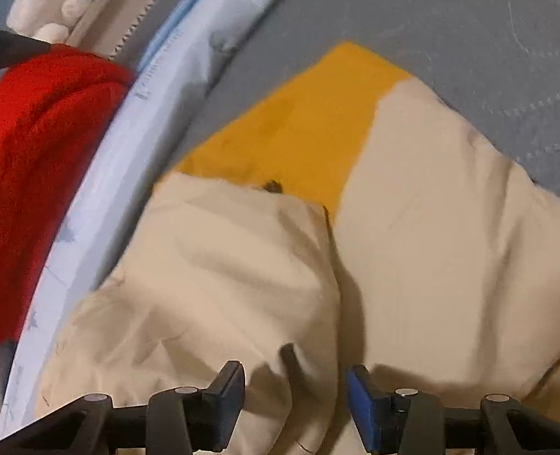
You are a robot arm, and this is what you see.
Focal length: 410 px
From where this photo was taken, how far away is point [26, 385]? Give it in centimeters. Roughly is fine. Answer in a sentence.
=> The distance between the lens and point [26, 385] is 57 centimeters.
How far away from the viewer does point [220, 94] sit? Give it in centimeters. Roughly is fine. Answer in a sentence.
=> The distance between the lens and point [220, 94] is 46 centimeters.
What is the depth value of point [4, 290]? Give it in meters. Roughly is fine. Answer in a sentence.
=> Seen from the camera, point [4, 290] lies at a depth of 0.63 meters.
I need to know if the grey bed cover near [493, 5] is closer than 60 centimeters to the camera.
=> yep
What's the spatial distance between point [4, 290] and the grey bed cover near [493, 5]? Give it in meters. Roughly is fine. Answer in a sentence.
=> The Euclidean distance from point [4, 290] to the grey bed cover near [493, 5] measures 0.80 meters.
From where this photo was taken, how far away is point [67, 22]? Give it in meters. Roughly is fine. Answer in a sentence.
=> The range from the camera to point [67, 22] is 0.92 meters.
